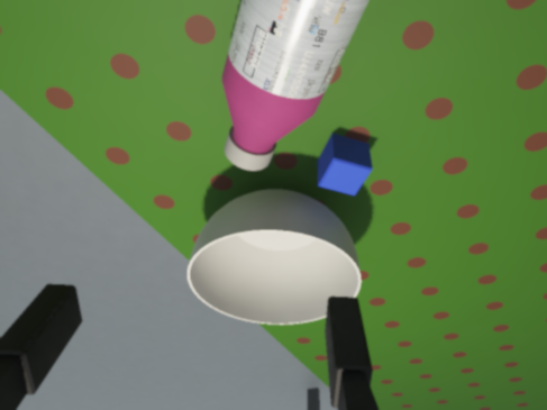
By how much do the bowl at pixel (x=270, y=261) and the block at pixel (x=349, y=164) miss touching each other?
0.014 m
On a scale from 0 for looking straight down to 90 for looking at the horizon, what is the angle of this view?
48°
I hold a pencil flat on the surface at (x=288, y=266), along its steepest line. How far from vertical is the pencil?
38°
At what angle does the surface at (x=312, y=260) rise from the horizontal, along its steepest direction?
52°
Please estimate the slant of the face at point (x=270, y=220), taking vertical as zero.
2°
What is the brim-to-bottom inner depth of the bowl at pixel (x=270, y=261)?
0.058 m
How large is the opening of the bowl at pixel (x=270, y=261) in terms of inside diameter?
0.123 m
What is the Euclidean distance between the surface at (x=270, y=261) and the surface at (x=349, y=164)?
0.143 m
